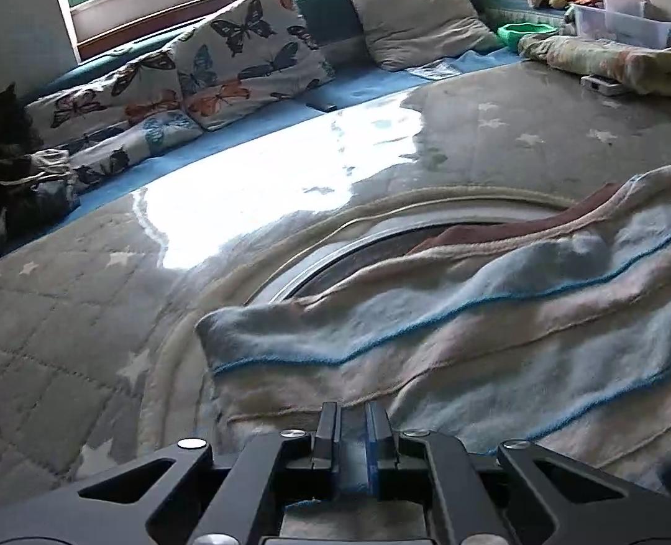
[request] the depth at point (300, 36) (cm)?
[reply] 170.8 cm
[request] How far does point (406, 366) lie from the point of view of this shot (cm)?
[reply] 19.0 cm
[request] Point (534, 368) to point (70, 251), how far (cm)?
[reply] 36.0 cm
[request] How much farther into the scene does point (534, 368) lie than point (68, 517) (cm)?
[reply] 12.3 cm
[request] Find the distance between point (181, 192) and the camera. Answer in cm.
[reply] 38.9 cm
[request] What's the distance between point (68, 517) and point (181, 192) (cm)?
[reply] 35.9 cm
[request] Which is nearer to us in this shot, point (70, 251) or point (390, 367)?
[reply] point (390, 367)
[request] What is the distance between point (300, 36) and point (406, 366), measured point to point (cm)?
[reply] 182.8 cm
